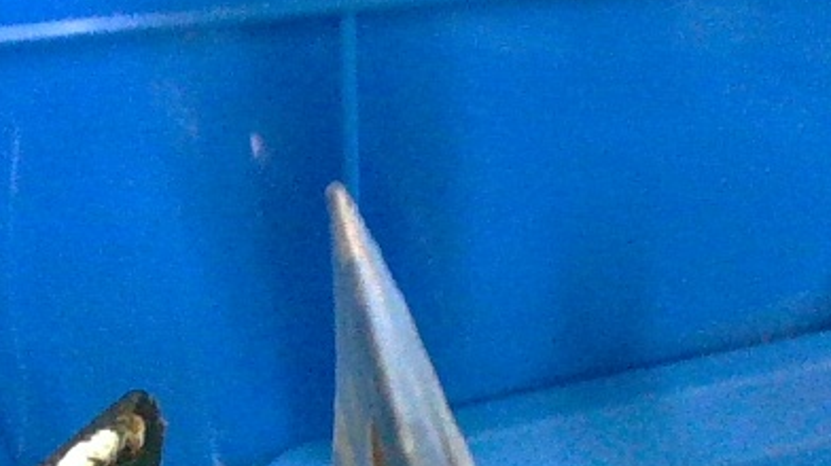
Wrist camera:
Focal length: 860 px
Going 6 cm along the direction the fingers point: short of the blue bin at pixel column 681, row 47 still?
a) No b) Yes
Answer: b
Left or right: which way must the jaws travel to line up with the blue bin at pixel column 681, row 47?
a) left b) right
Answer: b
